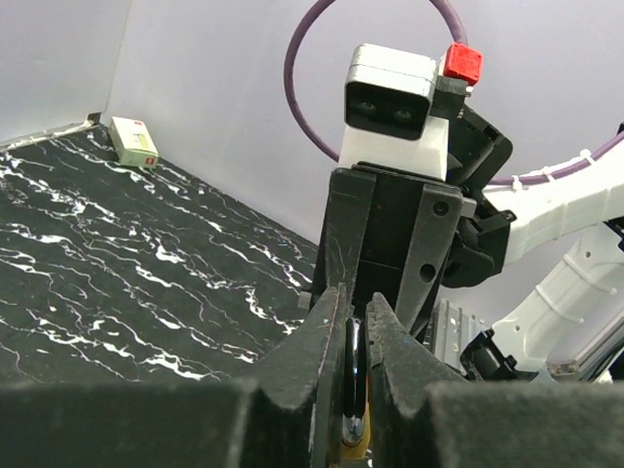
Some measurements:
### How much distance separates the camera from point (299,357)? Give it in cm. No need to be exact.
Approximately 9cm

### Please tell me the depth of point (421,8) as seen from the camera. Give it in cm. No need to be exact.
Approximately 71cm

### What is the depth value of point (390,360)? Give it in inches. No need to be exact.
Approximately 3in

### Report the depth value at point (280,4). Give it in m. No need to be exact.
Approximately 0.78m

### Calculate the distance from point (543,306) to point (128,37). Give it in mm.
Approximately 818mm

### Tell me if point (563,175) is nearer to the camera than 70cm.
Yes

